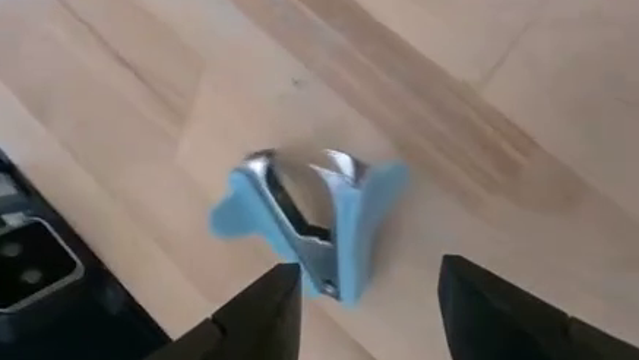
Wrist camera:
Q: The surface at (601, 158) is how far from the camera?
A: 108 mm.
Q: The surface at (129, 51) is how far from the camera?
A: 190 mm.
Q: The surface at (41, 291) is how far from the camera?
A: 221 mm.
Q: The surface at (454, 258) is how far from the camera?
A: 103 mm.
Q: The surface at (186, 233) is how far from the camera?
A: 205 mm.
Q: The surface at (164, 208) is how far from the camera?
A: 208 mm.
